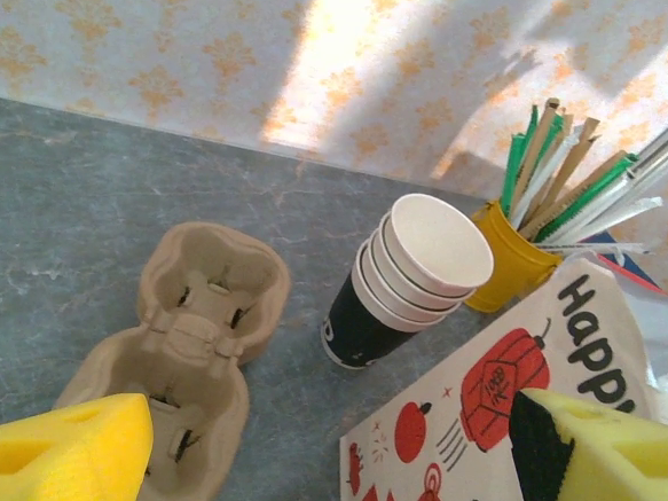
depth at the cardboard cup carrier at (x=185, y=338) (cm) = 29.9
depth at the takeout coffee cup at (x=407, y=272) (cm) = 31.2
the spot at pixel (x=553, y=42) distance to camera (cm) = 57.7
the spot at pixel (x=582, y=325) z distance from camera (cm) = 18.6
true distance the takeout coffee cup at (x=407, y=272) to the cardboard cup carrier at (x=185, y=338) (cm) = 15.7
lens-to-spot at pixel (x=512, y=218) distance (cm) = 51.9
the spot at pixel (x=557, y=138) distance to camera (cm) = 48.9
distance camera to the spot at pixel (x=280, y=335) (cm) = 41.5
